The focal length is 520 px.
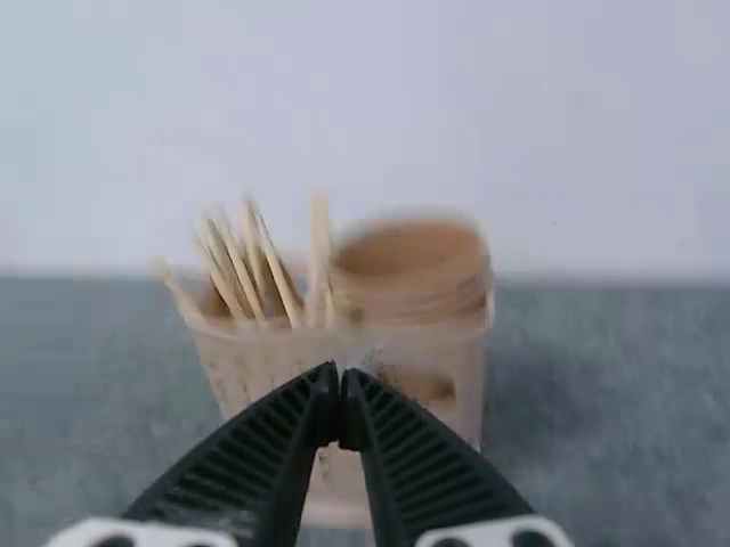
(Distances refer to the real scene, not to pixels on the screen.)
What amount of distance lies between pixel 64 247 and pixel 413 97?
0.434 m

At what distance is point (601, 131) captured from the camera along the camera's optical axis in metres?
0.443

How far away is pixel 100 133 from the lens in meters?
0.521

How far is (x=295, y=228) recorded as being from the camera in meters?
0.547

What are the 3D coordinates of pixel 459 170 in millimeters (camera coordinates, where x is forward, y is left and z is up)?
(485, -94, 91)

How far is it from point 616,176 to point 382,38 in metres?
0.237

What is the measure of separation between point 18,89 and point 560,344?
55.1 centimetres

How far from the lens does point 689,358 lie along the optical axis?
14.58 inches

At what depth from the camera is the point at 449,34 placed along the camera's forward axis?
1.403 ft

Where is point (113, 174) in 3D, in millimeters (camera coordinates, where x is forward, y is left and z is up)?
(544, 257, 97)

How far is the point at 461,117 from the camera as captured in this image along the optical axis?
460 mm

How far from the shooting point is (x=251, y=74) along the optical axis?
469 mm

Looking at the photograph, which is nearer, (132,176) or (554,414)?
(554,414)

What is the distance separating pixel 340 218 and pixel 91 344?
26.4 cm

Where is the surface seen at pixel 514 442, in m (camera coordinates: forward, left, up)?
(0.333, -0.100, -0.112)

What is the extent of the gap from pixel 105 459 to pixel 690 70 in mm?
526

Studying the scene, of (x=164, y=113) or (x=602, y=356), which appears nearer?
(x=602, y=356)

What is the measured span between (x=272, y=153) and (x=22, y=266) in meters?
0.362

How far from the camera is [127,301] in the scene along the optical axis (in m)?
0.538

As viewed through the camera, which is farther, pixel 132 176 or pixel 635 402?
pixel 132 176

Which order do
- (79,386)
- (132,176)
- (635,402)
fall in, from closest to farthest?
(635,402) → (79,386) → (132,176)

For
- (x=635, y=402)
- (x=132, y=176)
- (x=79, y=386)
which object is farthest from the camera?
(x=132, y=176)

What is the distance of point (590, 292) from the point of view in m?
0.450
